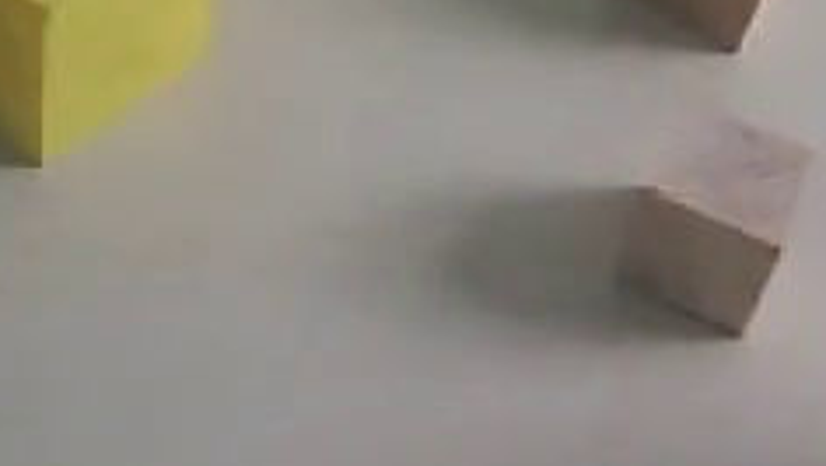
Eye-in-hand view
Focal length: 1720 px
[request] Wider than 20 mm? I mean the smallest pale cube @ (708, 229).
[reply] Yes
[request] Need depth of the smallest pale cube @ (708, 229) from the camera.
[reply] 444 mm
